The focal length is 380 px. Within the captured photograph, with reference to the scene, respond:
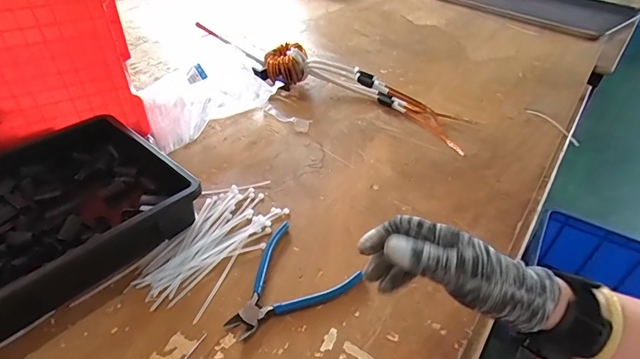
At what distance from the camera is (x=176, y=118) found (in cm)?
63.9

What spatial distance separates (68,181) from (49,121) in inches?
3.76

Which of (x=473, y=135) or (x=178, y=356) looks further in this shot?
(x=473, y=135)

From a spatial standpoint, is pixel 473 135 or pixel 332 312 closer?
pixel 332 312

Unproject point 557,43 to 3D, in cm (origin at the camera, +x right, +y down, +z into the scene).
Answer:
(62.9, -36.1, 99.2)

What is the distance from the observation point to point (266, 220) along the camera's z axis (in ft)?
1.565

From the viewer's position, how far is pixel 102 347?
356 millimetres

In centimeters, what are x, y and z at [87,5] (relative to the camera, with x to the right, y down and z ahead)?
(-29.0, -21.7, 46.8)

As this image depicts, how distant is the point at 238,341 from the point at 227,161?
29.3 cm

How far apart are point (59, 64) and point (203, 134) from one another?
213 mm

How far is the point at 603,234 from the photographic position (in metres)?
1.141

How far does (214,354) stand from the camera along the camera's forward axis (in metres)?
0.353

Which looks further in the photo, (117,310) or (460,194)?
(460,194)

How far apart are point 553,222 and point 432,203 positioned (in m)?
0.897

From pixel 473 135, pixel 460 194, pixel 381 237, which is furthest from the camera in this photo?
pixel 473 135

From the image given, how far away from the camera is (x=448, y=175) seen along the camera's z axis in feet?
1.859

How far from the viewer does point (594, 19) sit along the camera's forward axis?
116.9 centimetres

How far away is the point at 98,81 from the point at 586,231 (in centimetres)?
133.3

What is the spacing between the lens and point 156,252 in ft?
1.439

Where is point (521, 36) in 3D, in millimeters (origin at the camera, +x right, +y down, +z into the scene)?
(547, -388, 1020)

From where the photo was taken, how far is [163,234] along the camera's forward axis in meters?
0.429

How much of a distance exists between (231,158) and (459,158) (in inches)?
14.16

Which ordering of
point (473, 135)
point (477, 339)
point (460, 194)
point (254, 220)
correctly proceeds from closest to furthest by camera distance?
point (477, 339)
point (254, 220)
point (460, 194)
point (473, 135)
